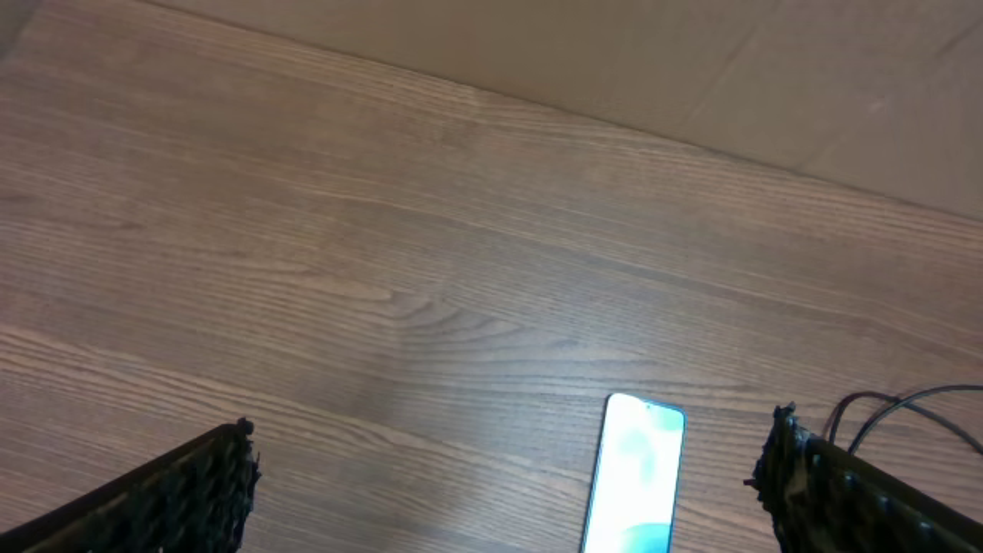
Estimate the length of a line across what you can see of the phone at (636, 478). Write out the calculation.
Real span: about 7.7 cm
Edges: (594, 471), (676, 485)
Span in pixels = sqrt((676 - 594)^2 + (485 - 471)^2) = 83 px
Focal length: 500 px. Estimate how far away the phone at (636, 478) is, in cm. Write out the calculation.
Depth = focal length * real span / span in pixels = 500 * 7.7 / 83 = 46.4 cm
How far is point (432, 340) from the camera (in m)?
0.479
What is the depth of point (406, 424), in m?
0.454
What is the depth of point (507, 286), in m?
0.502
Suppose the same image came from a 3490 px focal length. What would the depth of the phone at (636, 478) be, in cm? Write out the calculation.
Depth = focal length * real span / span in pixels = 3490 * 7.7 / 83 = 323.8 cm
